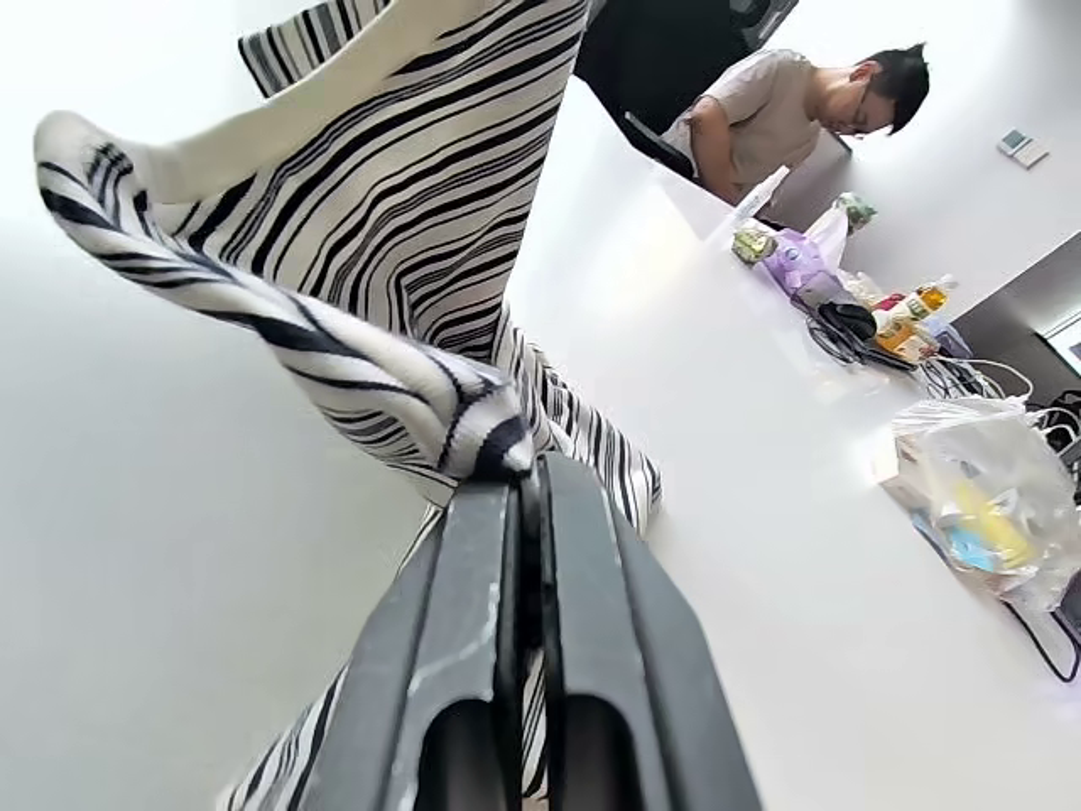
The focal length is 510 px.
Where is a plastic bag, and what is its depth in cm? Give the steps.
Location: (997, 485)
Edges: (960, 400), (1040, 609)
Size in pixels = √((1040 - 960)² + (609 - 400)²) = 224 px
Actual size ≈ 26.0 cm
Depth = focal length · actual size / size in pixels = 510 · 26.0 / 224 = 59.2 cm
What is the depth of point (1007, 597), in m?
0.57
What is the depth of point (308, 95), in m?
0.11
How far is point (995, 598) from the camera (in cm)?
57.0
